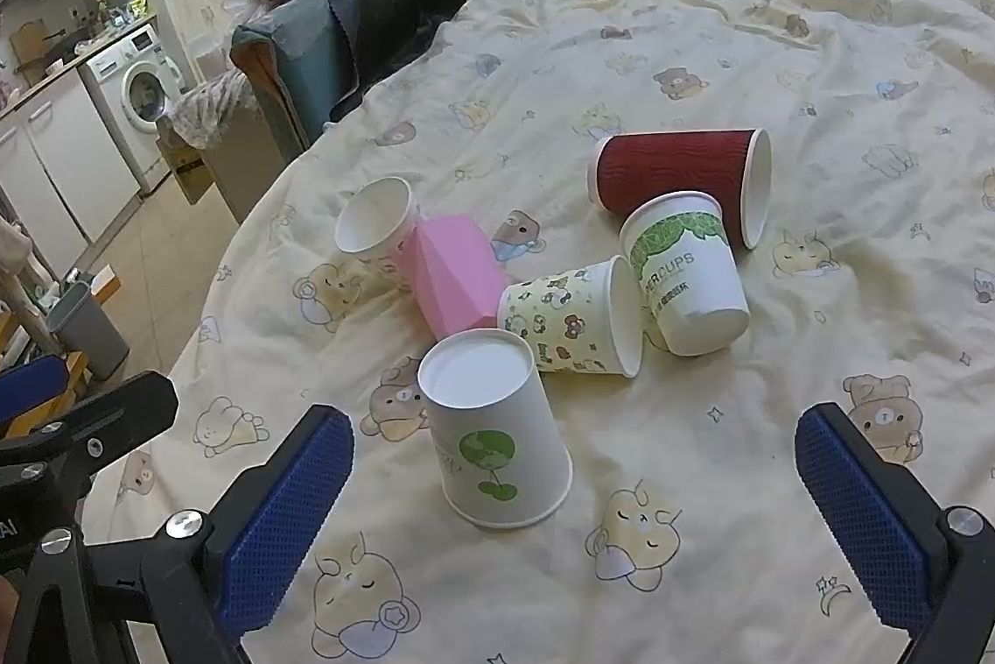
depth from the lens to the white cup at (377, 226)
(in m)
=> 0.378 m or so.
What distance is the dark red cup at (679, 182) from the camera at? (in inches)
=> It's roughly 14.3 in from the lens.
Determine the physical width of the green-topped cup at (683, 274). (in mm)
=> Best guess: 59 mm.
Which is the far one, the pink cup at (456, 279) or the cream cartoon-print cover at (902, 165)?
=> I'd go with the cream cartoon-print cover.
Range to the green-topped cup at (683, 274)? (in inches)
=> I'd estimate 11.9 in.
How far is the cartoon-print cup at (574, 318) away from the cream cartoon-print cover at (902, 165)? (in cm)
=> About 32.7 cm.
